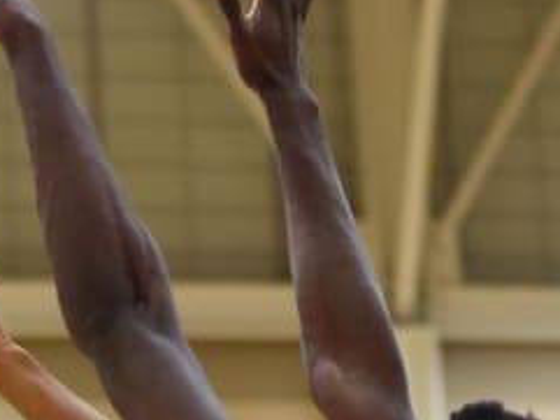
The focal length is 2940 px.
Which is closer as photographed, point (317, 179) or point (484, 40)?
point (317, 179)

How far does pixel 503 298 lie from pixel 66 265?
13190 mm

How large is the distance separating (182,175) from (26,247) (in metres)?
1.04

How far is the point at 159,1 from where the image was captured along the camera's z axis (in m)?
17.4

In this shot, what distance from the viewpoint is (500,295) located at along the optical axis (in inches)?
675

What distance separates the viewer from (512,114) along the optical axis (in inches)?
679

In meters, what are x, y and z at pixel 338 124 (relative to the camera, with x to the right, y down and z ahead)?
(0.34, -0.51, 17.49)

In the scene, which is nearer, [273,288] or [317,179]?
[317,179]

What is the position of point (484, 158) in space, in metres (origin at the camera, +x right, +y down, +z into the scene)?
(1.18, -0.30, 17.19)

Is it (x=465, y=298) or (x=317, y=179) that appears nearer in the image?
(x=317, y=179)

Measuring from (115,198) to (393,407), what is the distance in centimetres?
73

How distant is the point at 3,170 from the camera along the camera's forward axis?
1698 cm

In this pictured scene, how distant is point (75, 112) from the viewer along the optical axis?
4.22 metres

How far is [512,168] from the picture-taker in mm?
17724

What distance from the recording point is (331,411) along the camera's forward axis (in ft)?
15.3

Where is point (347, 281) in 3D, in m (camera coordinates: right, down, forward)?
(0.11, 0.11, 4.68)

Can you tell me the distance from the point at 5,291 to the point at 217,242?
154 centimetres

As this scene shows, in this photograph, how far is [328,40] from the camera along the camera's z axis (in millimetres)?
17435

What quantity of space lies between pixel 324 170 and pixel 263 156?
12.7m

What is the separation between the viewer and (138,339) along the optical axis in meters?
3.99

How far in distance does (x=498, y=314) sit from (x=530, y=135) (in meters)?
1.24
